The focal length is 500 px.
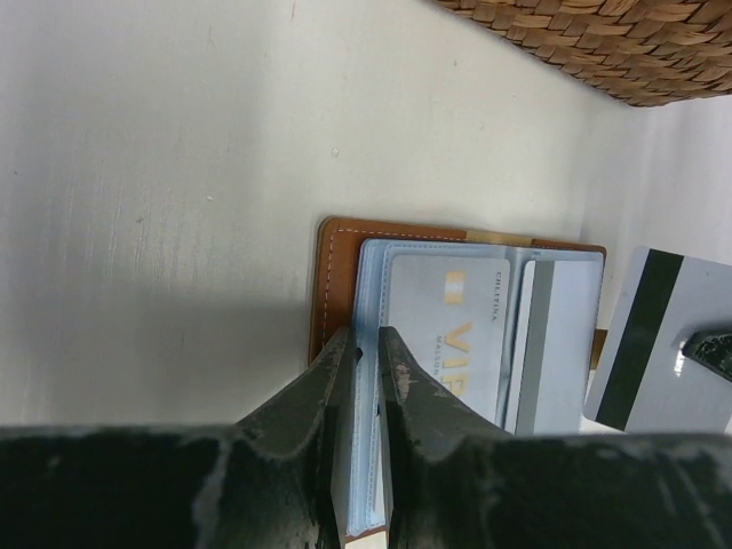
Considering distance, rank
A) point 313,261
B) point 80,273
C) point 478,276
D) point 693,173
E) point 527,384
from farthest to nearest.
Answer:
point 693,173 → point 527,384 → point 478,276 → point 313,261 → point 80,273

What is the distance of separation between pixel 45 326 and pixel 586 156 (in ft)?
0.724

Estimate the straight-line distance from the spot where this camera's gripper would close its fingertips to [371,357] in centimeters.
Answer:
0.7

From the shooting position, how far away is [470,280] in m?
0.171

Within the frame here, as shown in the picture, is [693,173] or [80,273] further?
[693,173]

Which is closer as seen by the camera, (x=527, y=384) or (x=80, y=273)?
(x=80, y=273)

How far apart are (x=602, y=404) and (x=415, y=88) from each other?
0.153 m

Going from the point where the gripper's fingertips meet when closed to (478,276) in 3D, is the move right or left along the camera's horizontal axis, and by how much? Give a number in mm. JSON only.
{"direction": "right", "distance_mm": 40}

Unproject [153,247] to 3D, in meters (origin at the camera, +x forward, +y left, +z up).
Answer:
(0.117, 0.050, 0.006)

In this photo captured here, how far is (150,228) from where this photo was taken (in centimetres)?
11.6

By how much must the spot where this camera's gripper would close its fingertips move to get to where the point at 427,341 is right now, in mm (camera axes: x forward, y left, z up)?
(13, -20, -3)

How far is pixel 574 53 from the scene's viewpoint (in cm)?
18.1

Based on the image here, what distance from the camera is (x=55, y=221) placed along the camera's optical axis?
104 mm

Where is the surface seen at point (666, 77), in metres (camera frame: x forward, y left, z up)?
(0.194, -0.120, 0.079)

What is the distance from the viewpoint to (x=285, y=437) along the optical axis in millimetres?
72

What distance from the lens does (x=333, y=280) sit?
0.477ft

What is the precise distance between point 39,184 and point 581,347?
0.205 metres

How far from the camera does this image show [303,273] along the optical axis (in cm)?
14.2

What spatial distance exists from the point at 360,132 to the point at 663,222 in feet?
0.750

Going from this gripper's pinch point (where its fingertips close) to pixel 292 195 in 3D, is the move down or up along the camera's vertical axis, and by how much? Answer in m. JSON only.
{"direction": "up", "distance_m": 0.041}

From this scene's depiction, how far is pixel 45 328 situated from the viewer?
0.345 ft

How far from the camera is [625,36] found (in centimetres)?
16.2

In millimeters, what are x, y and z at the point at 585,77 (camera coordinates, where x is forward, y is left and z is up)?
(205, -92, 82)

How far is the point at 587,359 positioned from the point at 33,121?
0.218 metres

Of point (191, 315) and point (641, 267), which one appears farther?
point (641, 267)

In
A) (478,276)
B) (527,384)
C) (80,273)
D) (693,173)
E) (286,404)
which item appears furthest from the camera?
(693,173)

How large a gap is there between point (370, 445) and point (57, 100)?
0.123m
